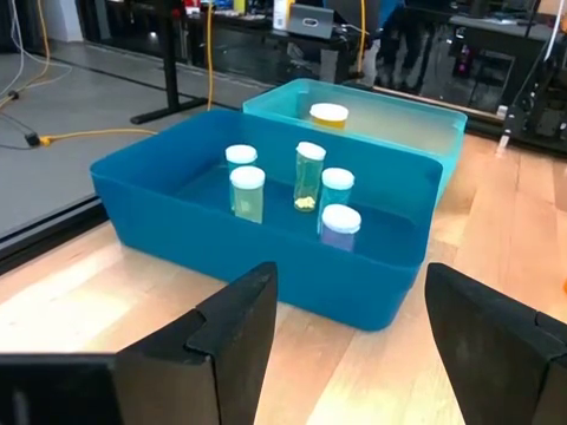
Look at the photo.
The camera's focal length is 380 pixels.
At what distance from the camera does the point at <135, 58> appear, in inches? 133.2
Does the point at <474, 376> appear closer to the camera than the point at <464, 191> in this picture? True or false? True.
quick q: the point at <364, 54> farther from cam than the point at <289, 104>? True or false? True.
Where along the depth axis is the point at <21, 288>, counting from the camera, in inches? 11.4
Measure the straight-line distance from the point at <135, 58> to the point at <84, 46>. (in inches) 23.9
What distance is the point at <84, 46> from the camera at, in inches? 142.3
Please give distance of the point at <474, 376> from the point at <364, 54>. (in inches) 83.1
